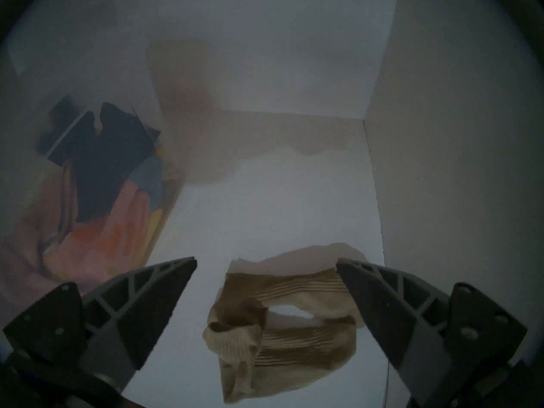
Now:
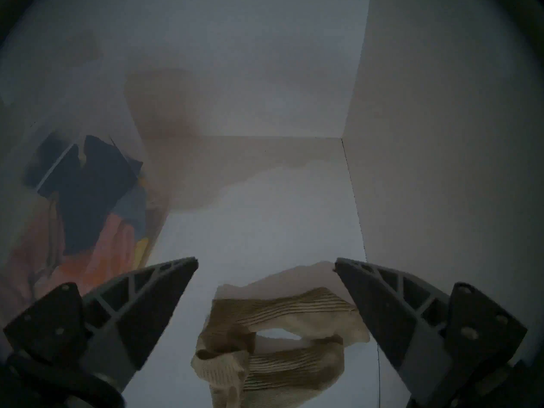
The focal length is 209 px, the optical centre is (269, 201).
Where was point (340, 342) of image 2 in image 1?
[353, 323]
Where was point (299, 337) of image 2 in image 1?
[311, 316]
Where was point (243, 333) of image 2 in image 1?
[255, 307]
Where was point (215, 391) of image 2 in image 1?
[225, 364]
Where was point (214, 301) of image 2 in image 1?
[227, 274]
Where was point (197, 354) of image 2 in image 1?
[210, 326]
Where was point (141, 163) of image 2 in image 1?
[158, 132]
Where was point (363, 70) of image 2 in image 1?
[391, 51]
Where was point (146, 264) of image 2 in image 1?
[159, 235]
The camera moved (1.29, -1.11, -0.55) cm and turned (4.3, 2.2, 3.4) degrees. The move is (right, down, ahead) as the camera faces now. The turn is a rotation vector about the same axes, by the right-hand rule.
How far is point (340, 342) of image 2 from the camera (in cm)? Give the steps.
In image 1: (353, 323)
Lens distortion: too large to triangulate
Estimated depth: about 20.9 cm
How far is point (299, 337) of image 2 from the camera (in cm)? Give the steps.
In image 1: (311, 316)
Lens distortion: too large to triangulate
Estimated depth: about 22.8 cm
